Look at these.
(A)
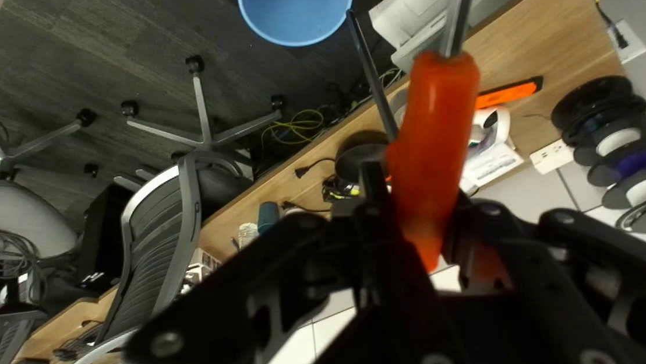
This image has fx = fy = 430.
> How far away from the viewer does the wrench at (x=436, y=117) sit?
That's 0.120 meters.
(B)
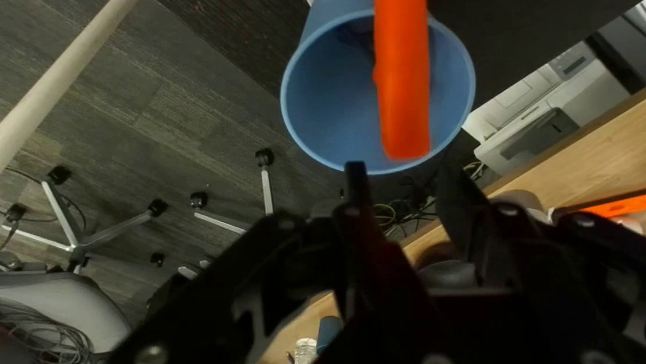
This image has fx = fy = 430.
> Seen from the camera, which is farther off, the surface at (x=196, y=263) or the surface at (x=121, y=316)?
The surface at (x=196, y=263) lies farther out.
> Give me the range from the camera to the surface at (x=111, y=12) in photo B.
I'd say 0.872 meters.
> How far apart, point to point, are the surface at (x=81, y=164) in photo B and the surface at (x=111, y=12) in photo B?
That's roughly 1.077 meters.
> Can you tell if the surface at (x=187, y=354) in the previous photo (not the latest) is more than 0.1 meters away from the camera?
nope
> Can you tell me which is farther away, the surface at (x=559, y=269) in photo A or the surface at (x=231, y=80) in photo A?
The surface at (x=231, y=80) in photo A is the more distant one.
